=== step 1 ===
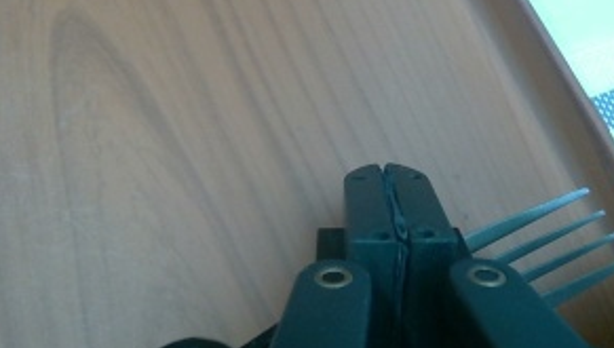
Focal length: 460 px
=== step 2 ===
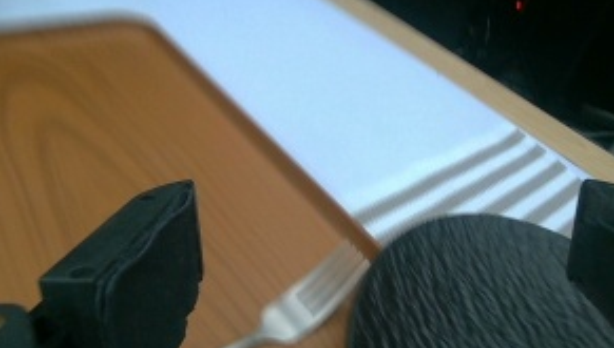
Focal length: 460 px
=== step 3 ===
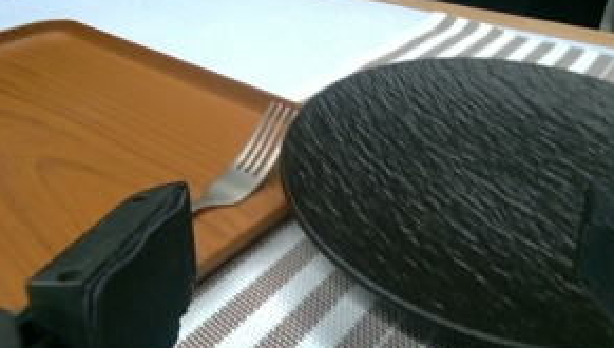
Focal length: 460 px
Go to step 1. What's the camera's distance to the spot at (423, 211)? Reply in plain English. Maybe 80 mm.
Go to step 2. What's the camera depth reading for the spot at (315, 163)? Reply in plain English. 344 mm from the camera.
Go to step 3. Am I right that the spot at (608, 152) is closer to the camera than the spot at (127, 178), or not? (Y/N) Y
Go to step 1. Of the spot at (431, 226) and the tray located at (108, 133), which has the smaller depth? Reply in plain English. The spot at (431, 226), it seems.
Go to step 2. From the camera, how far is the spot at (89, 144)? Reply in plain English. 316 mm or so.
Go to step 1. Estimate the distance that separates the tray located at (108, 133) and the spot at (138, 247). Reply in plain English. About 30 mm, straight-line.
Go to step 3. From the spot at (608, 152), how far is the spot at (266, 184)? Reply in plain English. Just about 171 mm.
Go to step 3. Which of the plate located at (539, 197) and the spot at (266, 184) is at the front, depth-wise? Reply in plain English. The plate located at (539, 197) is in front.
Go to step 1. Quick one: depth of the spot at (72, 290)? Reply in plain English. I'd say 105 mm.
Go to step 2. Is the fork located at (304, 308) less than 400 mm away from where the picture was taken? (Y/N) Y
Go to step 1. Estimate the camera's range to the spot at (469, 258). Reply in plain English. It's roughly 71 mm from the lens.
